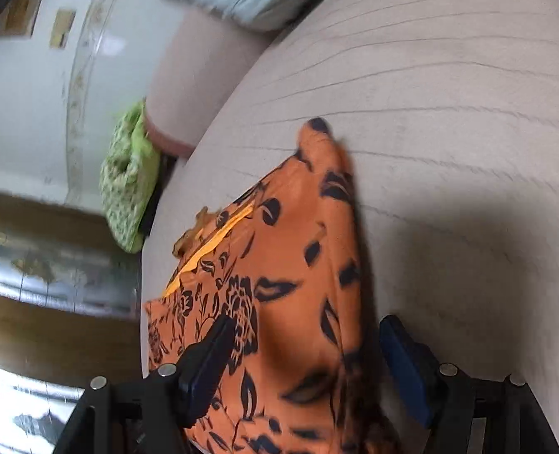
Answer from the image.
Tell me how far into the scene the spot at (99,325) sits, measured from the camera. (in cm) 103.3cm
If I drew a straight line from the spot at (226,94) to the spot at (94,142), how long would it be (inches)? 31.5in
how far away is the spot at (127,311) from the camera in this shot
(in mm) 1154mm
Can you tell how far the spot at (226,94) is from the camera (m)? 0.529m
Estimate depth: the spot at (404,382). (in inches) 2.9in
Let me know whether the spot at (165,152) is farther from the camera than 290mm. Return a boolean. True
